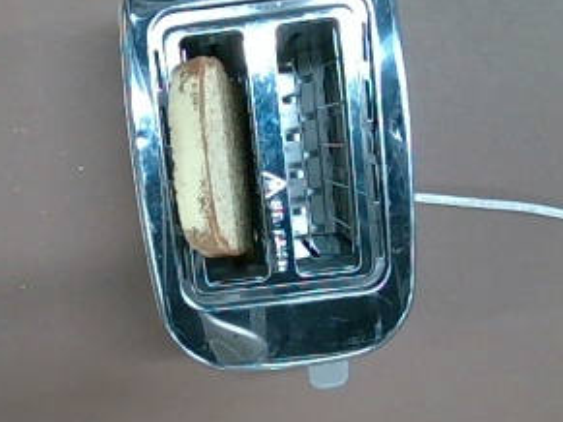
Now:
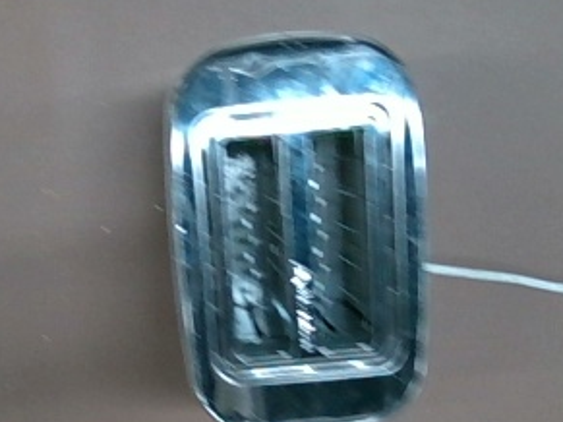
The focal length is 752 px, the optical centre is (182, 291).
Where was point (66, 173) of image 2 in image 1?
[39, 107]
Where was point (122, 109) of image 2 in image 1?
[95, 36]
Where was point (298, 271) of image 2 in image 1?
[273, 185]
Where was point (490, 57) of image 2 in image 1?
out of view
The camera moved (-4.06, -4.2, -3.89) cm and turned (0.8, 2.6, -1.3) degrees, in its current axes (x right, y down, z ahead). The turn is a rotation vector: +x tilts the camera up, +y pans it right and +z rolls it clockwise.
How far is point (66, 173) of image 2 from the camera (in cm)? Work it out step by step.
Match in image 1: (39, 107)
Lens distortion: small
With the camera's turn undone = (39, 107) rotated by (-0.8, -2.6, 1.3) degrees = (8, 113)
Parallax in y = 113 - 173 = -60 px
Pixels from centre = 113 - 291 = -178 px
Depth = (focal length · move down - pixels from centre · move ahead) / parallax = (752 · (-4.2) - (-178) · (-3.89)) / (-60) = (-3158.4 - 692.42) / (-60) = -3850.82 / (-60) = 64.2 cm
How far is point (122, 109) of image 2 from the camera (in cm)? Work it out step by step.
Match in image 1: (95, 36)
Lens distortion: small
With the camera's turn undone = (95, 36) rotated by (-0.8, -2.6, 1.3) degrees = (66, 44)
Parallax in y = 44 - 109 = -65 px
Pixels from centre = 44 - 291 = -247 px
Depth = (focal length · move down - pixels from centre · move ahead) / parallax = (752 · (-4.2) - (-247) · (-3.89)) / (-65) = (-3158.4 - 960.83) / (-65) = -4119.23 / (-65) = 63.4 cm
